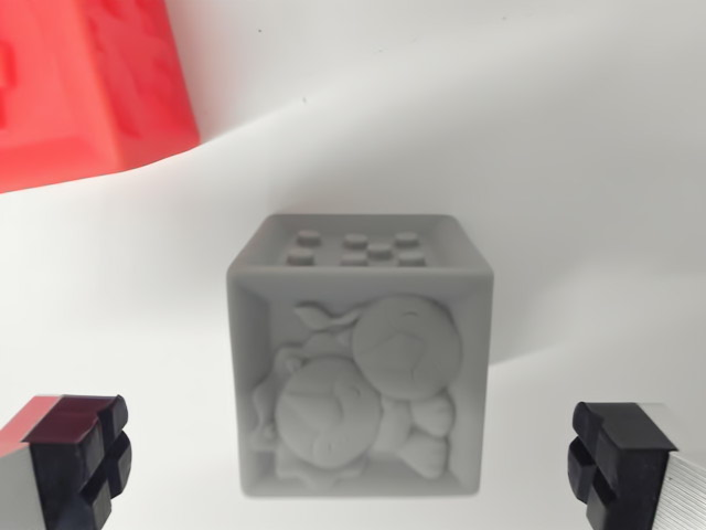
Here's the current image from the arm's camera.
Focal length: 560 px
What distance separates pixel column 110, row 189 from the camera?

6.3in

What distance separates pixel column 40, row 23 from the camera?

4.0in

What distance separates pixel column 231, row 138 from the camera?

6.1in

What distance separates pixel column 547, row 382 from the camera?

7.0in

What distance separates pixel column 611, row 91 from the camera?

6.0in

What distance separates pixel column 54, row 318 from the camera?

6.8in

Could you estimate how far pixel column 142, row 94 is from the camera?

4.8in

